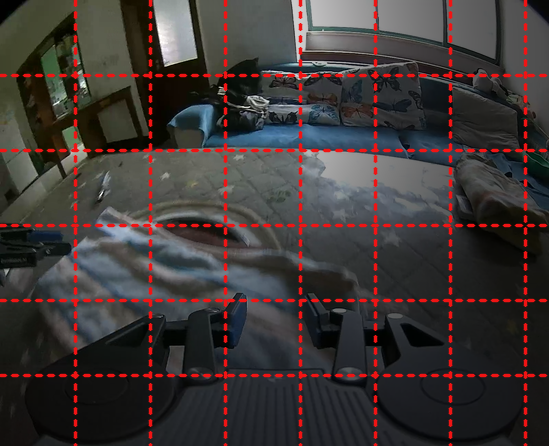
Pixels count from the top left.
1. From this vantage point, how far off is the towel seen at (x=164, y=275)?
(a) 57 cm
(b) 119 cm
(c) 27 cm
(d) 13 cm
c
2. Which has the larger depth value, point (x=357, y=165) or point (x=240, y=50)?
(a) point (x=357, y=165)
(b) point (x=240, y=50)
b
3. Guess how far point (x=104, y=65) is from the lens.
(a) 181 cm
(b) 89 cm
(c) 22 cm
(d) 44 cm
a
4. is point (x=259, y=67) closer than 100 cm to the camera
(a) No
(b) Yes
a
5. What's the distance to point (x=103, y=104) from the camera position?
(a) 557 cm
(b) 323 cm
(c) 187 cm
c
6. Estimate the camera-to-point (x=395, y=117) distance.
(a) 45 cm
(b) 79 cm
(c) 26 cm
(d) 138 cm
d
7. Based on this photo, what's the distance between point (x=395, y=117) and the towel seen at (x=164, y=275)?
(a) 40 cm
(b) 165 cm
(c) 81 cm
b
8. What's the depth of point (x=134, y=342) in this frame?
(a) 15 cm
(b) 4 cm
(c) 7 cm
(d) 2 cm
c
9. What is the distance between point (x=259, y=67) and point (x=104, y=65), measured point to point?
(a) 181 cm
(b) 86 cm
a
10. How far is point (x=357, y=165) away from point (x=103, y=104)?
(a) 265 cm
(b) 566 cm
a
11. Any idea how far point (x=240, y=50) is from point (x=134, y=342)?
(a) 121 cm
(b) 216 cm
b
